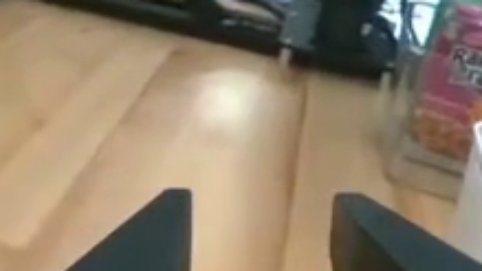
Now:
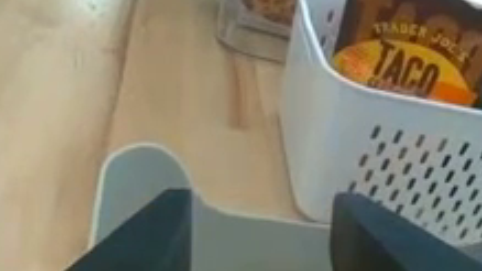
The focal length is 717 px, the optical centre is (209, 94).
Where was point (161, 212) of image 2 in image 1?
on the gripper
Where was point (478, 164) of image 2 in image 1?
out of view
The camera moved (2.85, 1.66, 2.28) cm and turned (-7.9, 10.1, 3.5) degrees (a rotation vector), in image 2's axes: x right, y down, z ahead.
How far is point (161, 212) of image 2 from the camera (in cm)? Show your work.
Match in image 1: it moves with the camera, so can't triangulate
Depth ≈ 9.5 cm
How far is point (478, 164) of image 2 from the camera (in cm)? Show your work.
Match in image 1: out of view, so can't triangulate
Depth ≈ 34.3 cm
